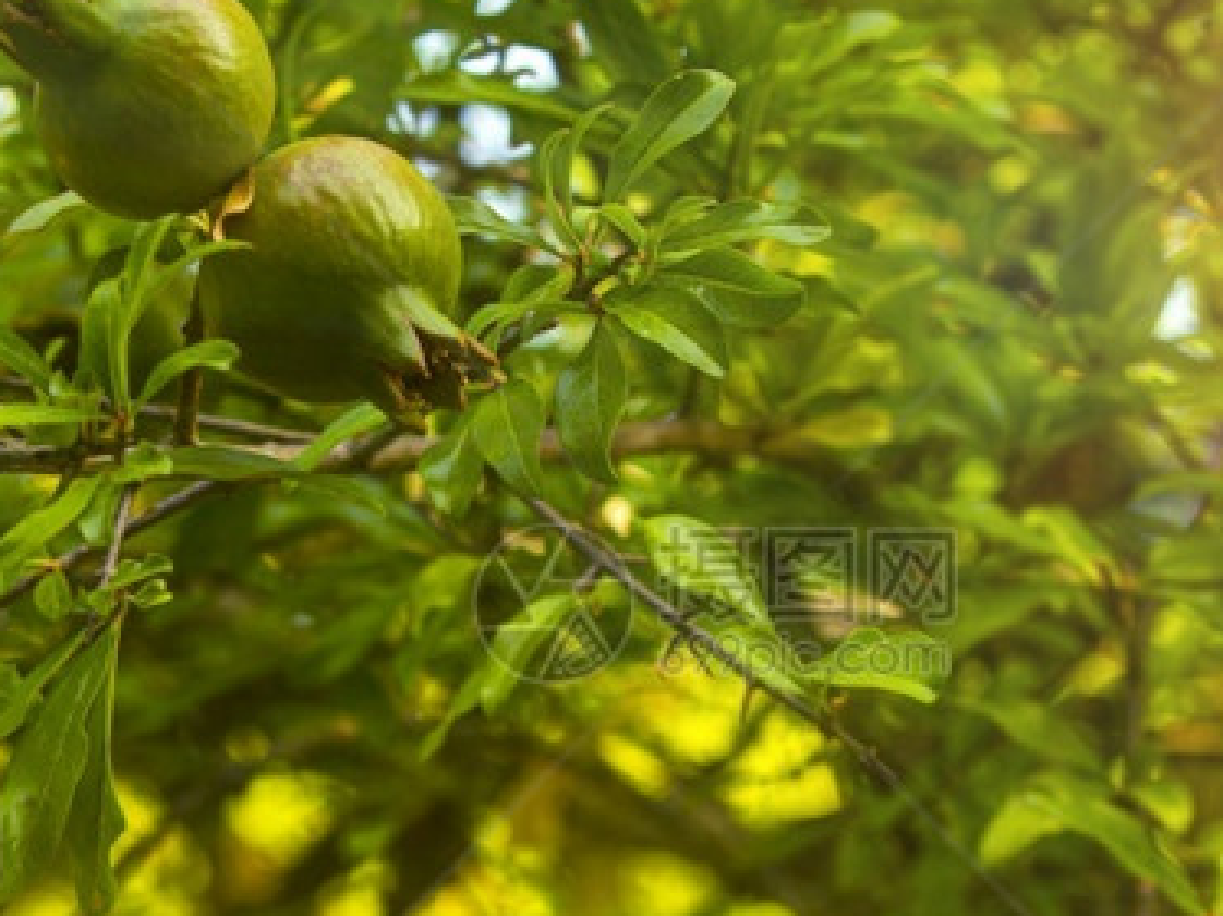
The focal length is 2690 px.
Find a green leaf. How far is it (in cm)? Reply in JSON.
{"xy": [63, 780], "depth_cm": 52.7}
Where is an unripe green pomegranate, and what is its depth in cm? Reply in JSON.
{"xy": [135, 80], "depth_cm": 52.0}
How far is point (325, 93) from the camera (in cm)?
70.2
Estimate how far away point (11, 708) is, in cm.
52.9
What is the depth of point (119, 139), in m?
0.522
